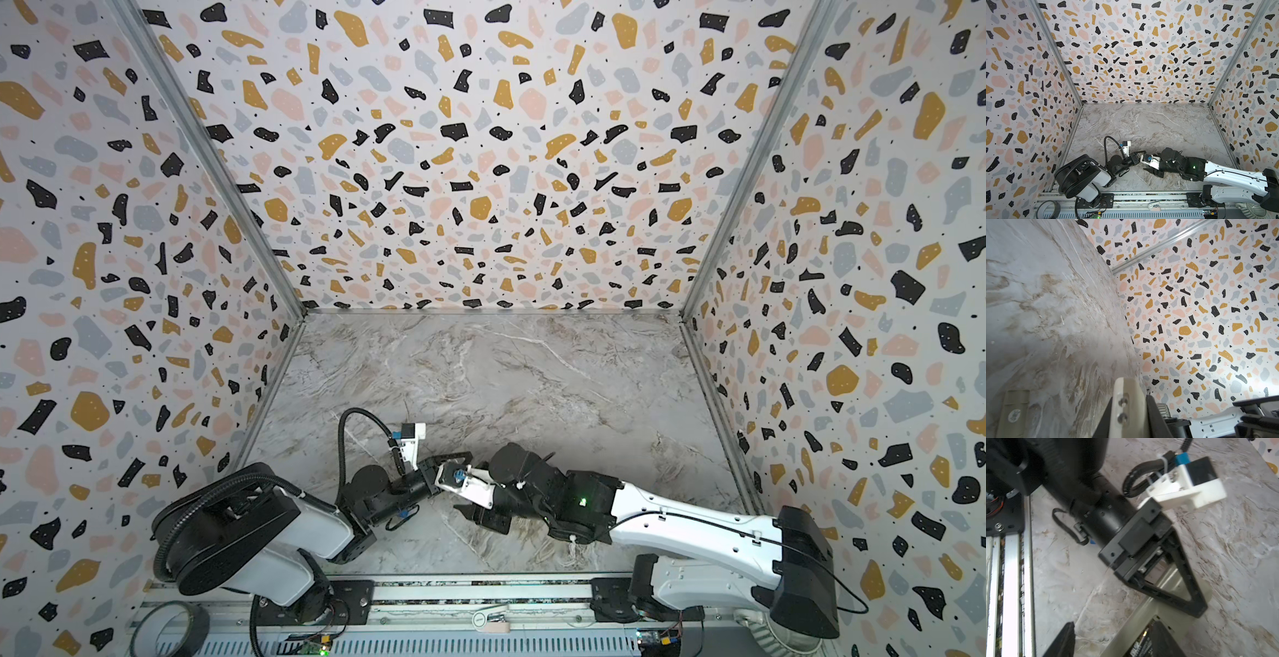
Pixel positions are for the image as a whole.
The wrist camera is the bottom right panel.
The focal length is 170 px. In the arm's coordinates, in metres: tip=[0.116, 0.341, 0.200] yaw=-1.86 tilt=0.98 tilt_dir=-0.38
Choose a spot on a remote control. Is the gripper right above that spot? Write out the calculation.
Remote control: at (1112, 653)
Going straight down, the gripper lands at: (1094, 633)
Offset right in the image ≈ 0.013 m
Offset up in the image ≈ -0.017 m
Image right, in the arm's axes = (cos(yaw), sin(yaw)) = (cos(-1.86), sin(-1.86)) = (-0.285, -0.958)
Image up, in the arm's axes = (-sin(yaw), cos(yaw)) = (0.958, -0.285)
Move = offset right × image right + offset up × image up = 0.013 × (-0.285, -0.958) + (-0.017) × (0.958, -0.285) = (-0.020, -0.008) m
New position = tip + move = (0.116, 0.341) + (-0.020, -0.008) = (0.096, 0.333) m
Length of the move = √((-0.020)² + (-0.008)²) = 0.022 m
Lined up (within 0.02 m)? 0.022 ≥ 0.02, so no
